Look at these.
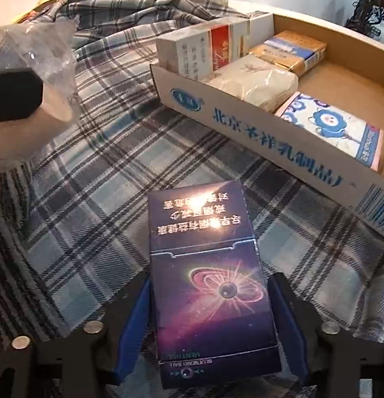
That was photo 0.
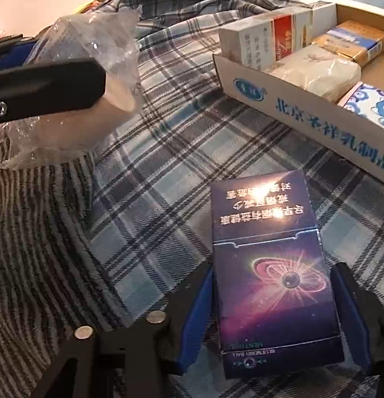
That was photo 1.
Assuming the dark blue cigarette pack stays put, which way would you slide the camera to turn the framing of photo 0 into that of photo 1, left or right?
left
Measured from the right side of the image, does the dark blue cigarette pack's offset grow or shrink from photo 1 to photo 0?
grow
